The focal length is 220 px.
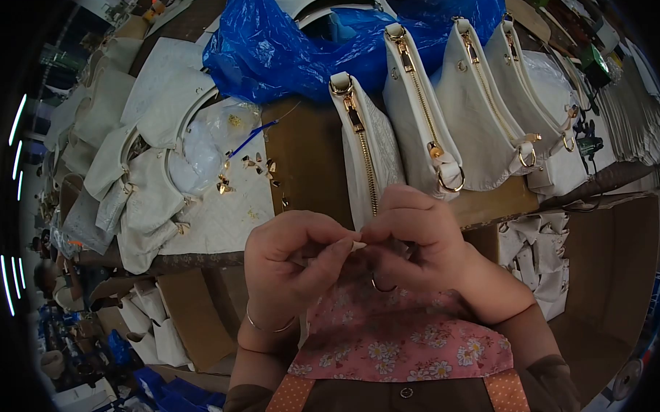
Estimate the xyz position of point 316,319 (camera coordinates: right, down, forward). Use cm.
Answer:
(-2.7, 21.6, 38.6)

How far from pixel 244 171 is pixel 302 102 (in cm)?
16.5

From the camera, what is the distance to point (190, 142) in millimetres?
397

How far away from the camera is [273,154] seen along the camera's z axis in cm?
38.4

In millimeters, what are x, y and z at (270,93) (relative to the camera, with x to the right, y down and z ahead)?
(-104, -192, 338)

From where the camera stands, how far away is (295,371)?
0.593 feet

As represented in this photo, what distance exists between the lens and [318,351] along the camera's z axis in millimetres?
212

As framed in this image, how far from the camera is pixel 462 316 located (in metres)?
0.254

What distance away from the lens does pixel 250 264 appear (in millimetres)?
149

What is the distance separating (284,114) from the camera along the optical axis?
1.239ft

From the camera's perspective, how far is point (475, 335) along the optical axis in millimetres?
168

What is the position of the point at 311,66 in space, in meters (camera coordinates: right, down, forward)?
(-0.028, -0.197, 0.270)

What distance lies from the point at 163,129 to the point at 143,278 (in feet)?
2.656

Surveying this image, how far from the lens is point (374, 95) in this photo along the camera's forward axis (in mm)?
308
